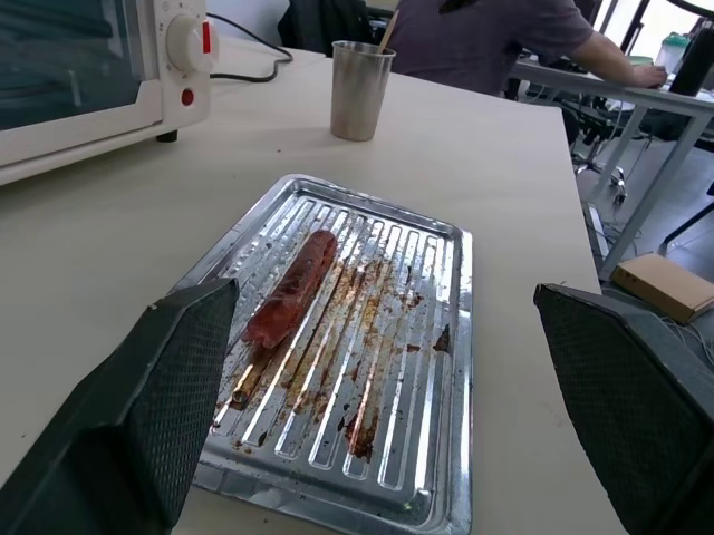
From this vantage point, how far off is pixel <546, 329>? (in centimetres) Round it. 10
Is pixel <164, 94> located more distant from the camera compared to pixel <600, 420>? Yes.
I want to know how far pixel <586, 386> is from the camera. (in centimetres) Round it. 8
